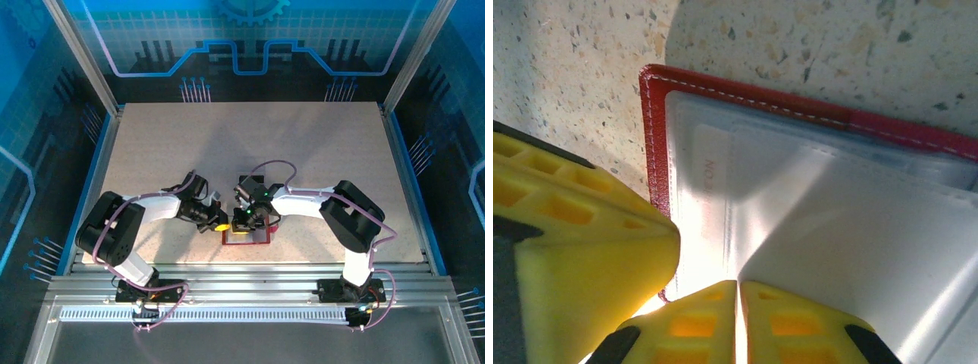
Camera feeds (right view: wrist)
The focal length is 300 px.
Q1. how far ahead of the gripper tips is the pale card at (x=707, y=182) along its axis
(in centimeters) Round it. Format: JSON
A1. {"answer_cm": 1}

